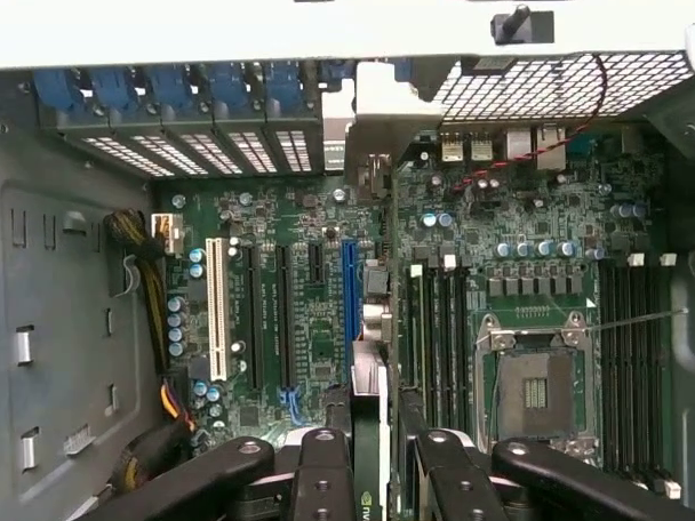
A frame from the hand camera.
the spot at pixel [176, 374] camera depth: 0.26 m.
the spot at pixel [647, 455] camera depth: 0.28 m.
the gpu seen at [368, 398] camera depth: 0.14 m.
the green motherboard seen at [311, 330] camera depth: 0.28 m.
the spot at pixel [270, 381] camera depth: 0.28 m.
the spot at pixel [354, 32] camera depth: 0.13 m.
